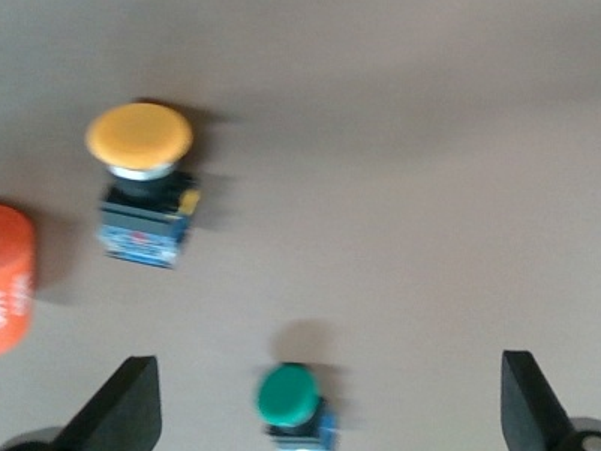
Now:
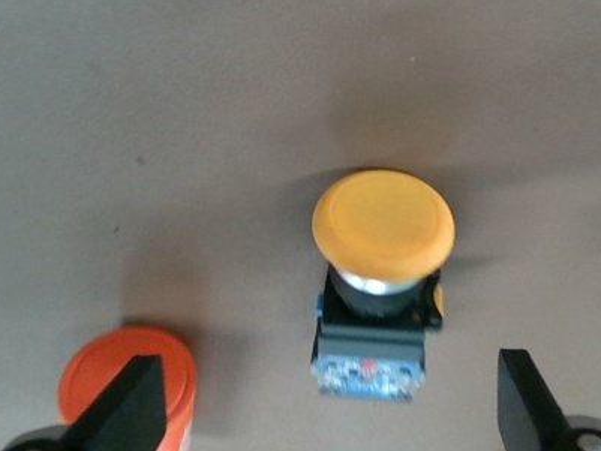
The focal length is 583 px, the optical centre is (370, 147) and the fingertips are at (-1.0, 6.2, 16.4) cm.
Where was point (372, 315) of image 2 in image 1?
[133, 197]
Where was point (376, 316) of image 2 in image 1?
[137, 199]
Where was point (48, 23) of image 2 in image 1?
out of view
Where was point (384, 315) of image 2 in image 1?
[142, 198]
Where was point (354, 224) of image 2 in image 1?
[115, 130]
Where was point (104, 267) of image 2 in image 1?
out of view
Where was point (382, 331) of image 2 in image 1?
[142, 211]
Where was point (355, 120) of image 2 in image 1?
[135, 66]
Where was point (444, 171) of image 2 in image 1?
[196, 109]
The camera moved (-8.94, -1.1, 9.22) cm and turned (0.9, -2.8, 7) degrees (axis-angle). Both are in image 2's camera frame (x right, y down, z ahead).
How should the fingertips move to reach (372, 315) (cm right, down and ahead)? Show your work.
Match in image 1: (133, 197)
Lens distortion: small
Corrected for the turn = (133, 197) rotated by (-0.9, 2.8, -7) degrees = (173, 232)
Shift in x = 173 - 372 = -199 px
Pixels from centre = 173 - 370 = -197 px
Depth = (focal length · move right - pixels from centre · move ahead) / shift = (583 · (-8.94) - (-197) · 9.22) / (-199) = (-5212.02 - (-1816.34)) / (-199) = -3395.68 / (-199) = 17.1 cm
Right of the camera = (x - centre x) · depth / focal length = (372 - 370) · 17.1 / 583 = 0.1 cm
Down from the camera = (y - centre y) · depth / focal length = (315 - 147) · 17.1 / 583 = 4.9 cm
From the fingertips = (right, down, depth) - fingertips = (0.1, 4.9, 17.1) - (-1.0, 6.2, 16.4) = (1.1, -1.3, 0.7) cm
Between the fingers? maybe
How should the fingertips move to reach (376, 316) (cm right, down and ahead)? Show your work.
Match in image 1: (137, 199)
Lens distortion: small
Corrected for the turn = (137, 199) rotated by (-0.9, 2.8, -7) degrees = (177, 233)
Shift in x = 177 - 376 = -199 px
Pixels from centre = 177 - 370 = -193 px
Depth = (focal length · move right - pixels from centre · move ahead) / shift = (583 · (-8.94) - (-193) · 9.22) / (-199) = (-5212.02 - (-1779.46)) / (-199) = -3432.56 / (-199) = 17.2 cm
Right of the camera = (x - centre x) · depth / focal length = (376 - 370) · 17.2 / 583 = 0.2 cm
Down from the camera = (y - centre y) · depth / focal length = (316 - 147) · 17.2 / 583 = 5.0 cm
From the fingertips = (right, down, depth) - fingertips = (0.2, 5.0, 17.2) - (-1.0, 6.2, 16.4) = (1.2, -1.2, 0.8) cm
Between the fingers? maybe
